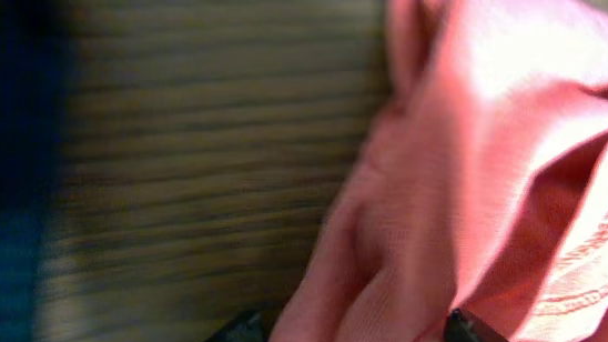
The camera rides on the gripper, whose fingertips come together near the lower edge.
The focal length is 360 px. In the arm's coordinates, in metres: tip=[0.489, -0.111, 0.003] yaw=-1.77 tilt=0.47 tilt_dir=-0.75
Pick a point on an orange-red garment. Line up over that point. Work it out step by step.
Orange-red garment: pixel (576, 260)
Spot straight below the gripper: (351, 328)
Offset right in the picture ≈ 0.062 m
Offset up in the picture ≈ 0.018 m
Picture right, in the arm's axes = (cos(yaw), sin(yaw)) = (cos(-1.77), sin(-1.77)) = (-0.198, -0.980)
Picture up, in the arm's axes = (-sin(yaw), cos(yaw)) = (0.980, -0.198)
Move = offset right · picture right + offset up · picture up = 0.062 · (-0.198, -0.980) + 0.018 · (0.980, -0.198) = (0.005, -0.064) m
Target = tip + move = (0.489, -0.111) + (0.005, -0.064) = (0.494, -0.175) m
Distance to move = √(0.005² + (-0.064)²) = 0.064 m
Lined up before moving (within 0.02 m)? 0.064 ≥ 0.02, so no
